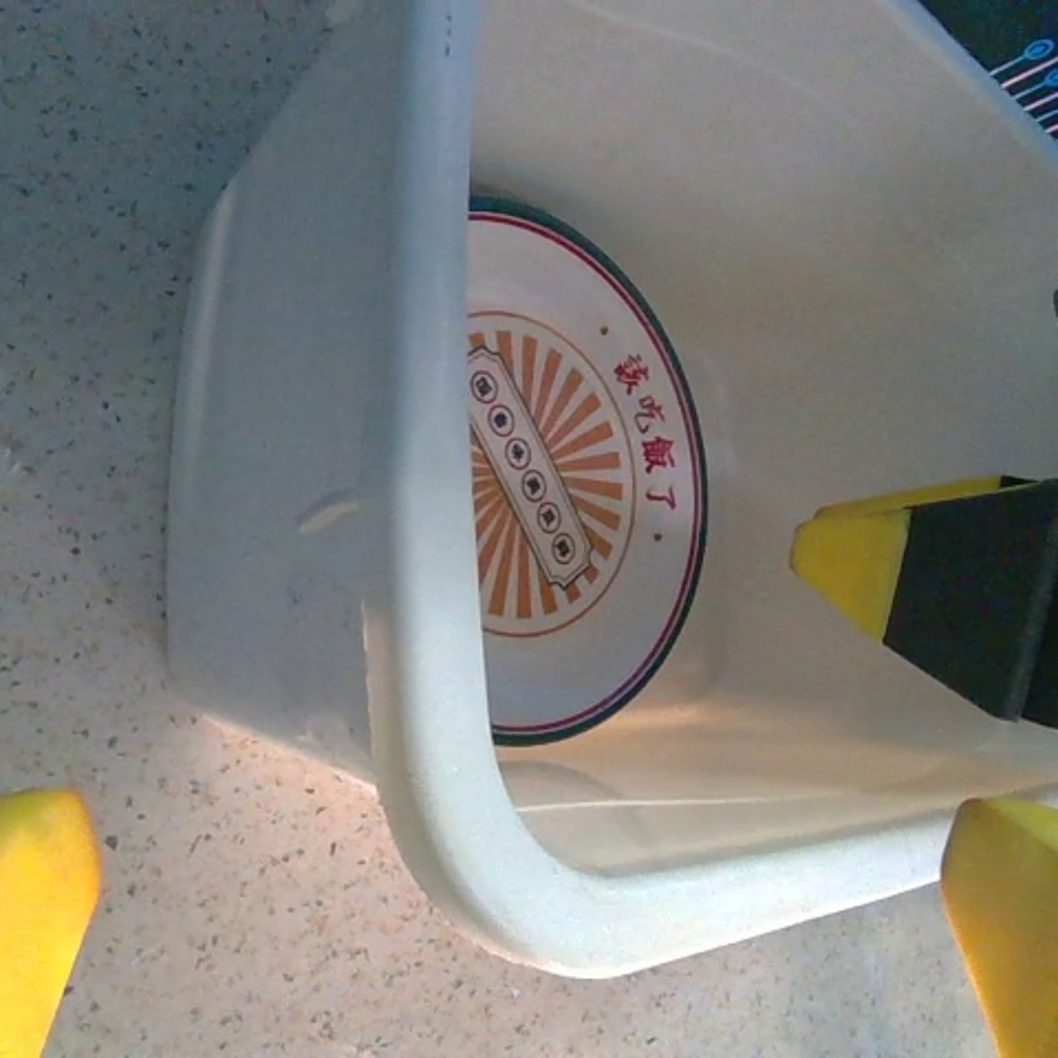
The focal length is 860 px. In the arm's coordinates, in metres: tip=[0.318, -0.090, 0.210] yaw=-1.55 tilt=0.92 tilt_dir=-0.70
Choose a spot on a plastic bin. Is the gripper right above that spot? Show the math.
Plastic bin: pixel (849, 230)
Spot straight below the gripper: (393, 814)
Offset right in the picture ≈ 0.238 m
Offset up in the picture ≈ 0.189 m
Picture right, in the arm's axes = (cos(yaw), sin(yaw)) = (cos(-1.55), sin(-1.55)) = (0.021, -1.000)
Picture up, in the arm's axes = (-sin(yaw), cos(yaw)) = (1.000, 0.021)
Move = offset right × picture right + offset up × picture up = 0.238 × (0.021, -1.000) + 0.189 × (1.000, 0.021) = (0.194, -0.234) m
Target = tip + move = (0.318, -0.090) + (0.194, -0.234) = (0.512, -0.324) m
Distance to move = √(0.194² + (-0.234)²) = 0.304 m
Lined up (within 0.02 m)? 0.304 ≥ 0.02, so no
